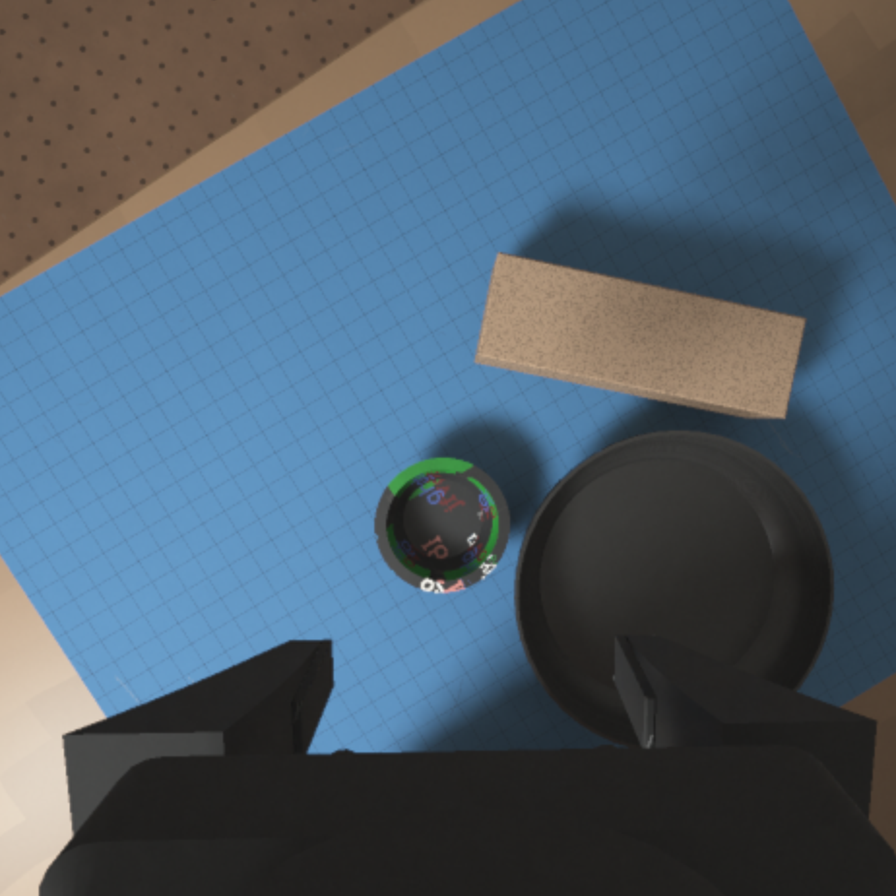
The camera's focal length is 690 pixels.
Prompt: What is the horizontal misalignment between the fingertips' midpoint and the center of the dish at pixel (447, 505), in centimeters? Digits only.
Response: 1.4

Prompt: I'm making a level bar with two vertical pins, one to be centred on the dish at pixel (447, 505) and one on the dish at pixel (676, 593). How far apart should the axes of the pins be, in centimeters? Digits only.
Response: 9.5

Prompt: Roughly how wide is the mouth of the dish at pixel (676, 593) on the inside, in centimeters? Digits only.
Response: 12.4

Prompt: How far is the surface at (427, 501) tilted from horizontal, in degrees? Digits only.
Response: 0

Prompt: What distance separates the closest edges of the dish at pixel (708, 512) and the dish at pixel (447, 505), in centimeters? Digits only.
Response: 0.5

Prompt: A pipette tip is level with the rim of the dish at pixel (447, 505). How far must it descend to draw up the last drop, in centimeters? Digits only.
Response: 1.6

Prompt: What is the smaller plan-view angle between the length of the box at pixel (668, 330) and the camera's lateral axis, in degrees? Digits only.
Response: 11

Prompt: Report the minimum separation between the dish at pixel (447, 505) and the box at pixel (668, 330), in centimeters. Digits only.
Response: 4.0

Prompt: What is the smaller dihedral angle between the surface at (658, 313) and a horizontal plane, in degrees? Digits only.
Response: 0

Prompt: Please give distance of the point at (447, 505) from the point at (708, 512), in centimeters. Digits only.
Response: 11.1

